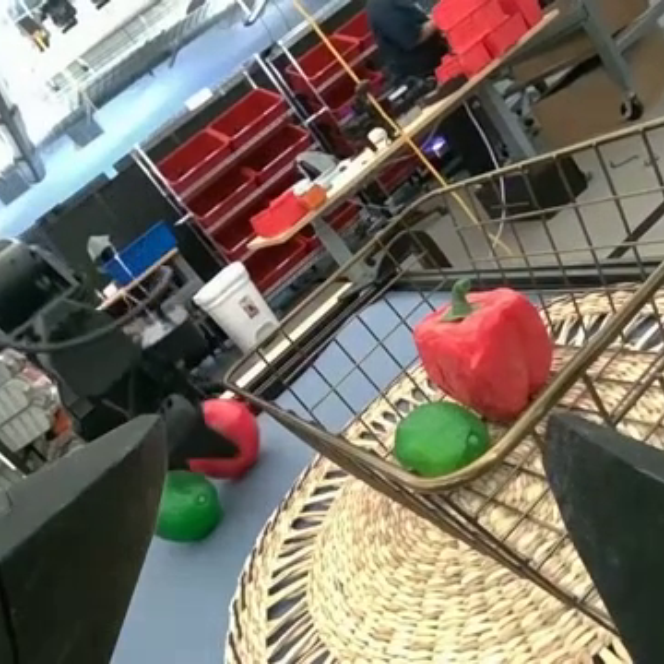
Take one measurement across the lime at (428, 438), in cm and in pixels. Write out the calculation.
Real size ≈ 5.6 cm
Endpoints: (393, 438), (489, 438)
Apparent size = 489 - 393 = 96 px
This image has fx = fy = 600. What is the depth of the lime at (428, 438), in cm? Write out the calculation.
Depth = focal length * real size / apparent size = 600 * 5.6 / 96 = 35.0 cm
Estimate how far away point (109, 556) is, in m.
0.08
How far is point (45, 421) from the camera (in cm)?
249.7
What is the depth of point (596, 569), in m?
0.09
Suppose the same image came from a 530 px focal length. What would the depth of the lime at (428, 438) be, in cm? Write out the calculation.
Depth = focal length * real size / apparent size = 530 * 5.6 / 96 = 30.9 cm
